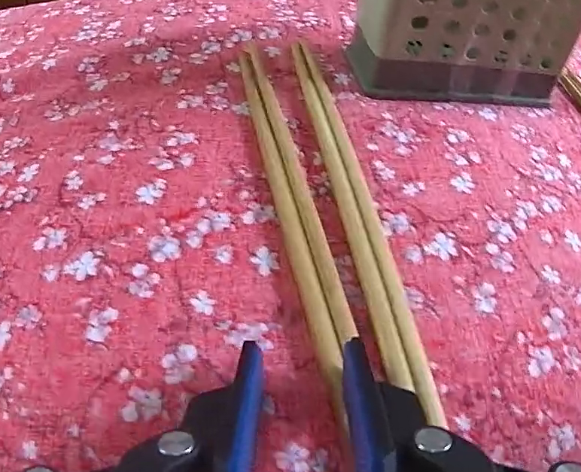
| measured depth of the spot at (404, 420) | 85 millimetres. |
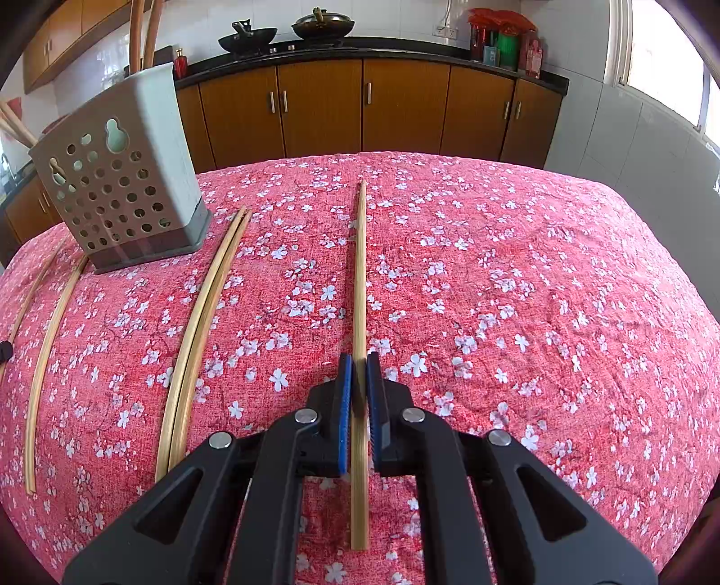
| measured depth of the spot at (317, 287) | 159 millimetres. |
